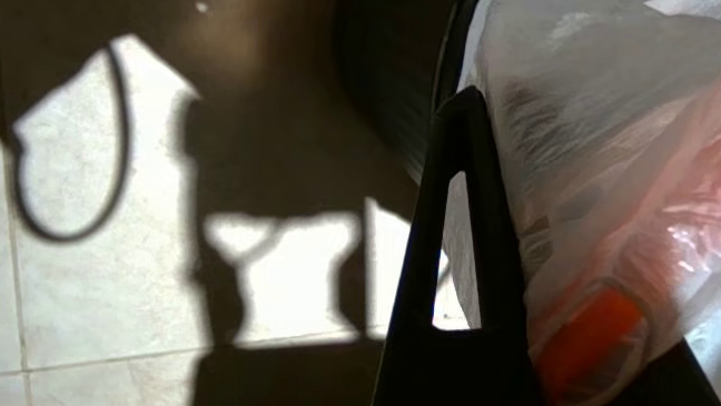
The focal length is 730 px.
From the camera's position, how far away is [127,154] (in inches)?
18.81

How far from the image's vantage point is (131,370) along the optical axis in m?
0.530

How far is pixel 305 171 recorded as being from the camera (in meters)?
0.517

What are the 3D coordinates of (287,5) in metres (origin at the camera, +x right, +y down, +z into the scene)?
(-0.048, -0.131, 0.472)

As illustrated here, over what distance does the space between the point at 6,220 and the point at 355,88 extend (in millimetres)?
232

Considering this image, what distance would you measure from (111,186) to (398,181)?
0.649ft

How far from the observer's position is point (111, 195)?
484 mm

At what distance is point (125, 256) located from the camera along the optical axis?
1.644 ft

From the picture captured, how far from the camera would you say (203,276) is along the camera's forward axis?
522mm

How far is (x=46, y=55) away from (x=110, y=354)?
208 millimetres

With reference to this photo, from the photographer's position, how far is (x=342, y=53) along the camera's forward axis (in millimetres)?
475

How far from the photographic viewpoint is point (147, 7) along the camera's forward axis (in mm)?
449

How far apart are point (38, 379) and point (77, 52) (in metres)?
0.223

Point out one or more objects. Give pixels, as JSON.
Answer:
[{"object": "bin", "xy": [395, 32]}]

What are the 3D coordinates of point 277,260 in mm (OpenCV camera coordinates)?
(-60, 40, 534)
